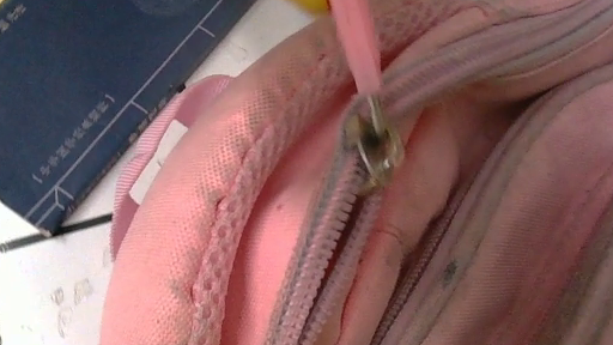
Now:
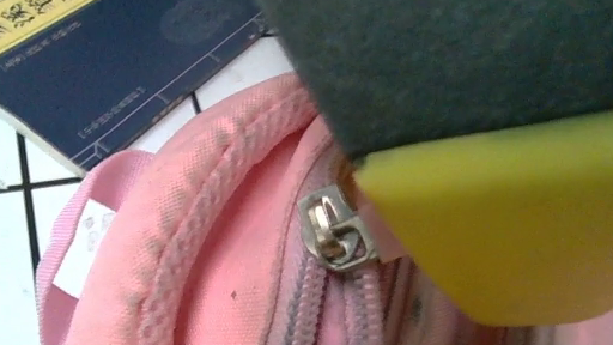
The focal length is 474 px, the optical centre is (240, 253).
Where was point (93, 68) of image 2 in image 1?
[47, 74]
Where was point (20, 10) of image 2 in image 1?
out of view
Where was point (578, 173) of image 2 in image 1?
out of view
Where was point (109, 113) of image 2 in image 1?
[71, 139]
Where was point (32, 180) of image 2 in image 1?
out of view
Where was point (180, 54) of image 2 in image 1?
[160, 32]
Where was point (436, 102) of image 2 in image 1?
out of view
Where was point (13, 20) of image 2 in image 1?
out of view
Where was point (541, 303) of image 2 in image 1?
out of view
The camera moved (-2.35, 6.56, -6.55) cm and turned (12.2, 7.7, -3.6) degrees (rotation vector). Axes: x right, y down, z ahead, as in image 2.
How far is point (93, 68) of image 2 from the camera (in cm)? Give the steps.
Match in image 1: (47, 74)
Lens distortion: small
With the camera's turn undone = (47, 74) rotated by (-12.2, -7.7, 3.6) degrees = (-9, 161)
Parallax in x = -9 − 93 = -102 px
Pixels from centre = -9 − 240 = -249 px
Depth = (focal length × move right − pixels from centre × move ahead) ÷ parallax = (474 × (-2.35) − (-249) × (-6.55)) ÷ (-102) = (-1113.9 − 1630.95) ÷ (-102) = -2744.85 ÷ (-102) = 26.9 cm
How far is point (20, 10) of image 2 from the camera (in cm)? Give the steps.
Match in image 1: out of view, so can't triangulate
Depth ≈ 27.3 cm
